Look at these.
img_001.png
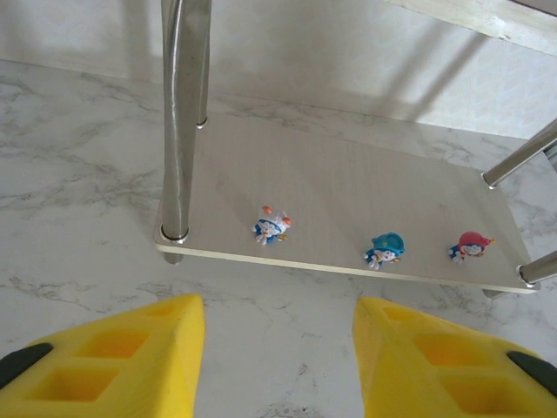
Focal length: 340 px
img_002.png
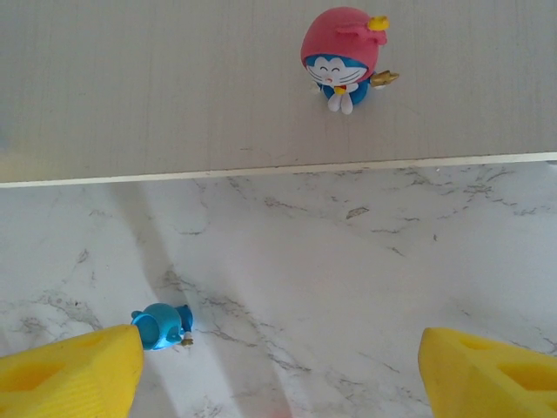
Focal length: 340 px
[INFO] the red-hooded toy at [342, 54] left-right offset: right by 0.02 m
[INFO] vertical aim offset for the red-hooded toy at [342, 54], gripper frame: up by 0.07 m
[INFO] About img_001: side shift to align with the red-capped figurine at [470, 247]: right by 0.23 m
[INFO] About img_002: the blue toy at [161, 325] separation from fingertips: 0.14 m
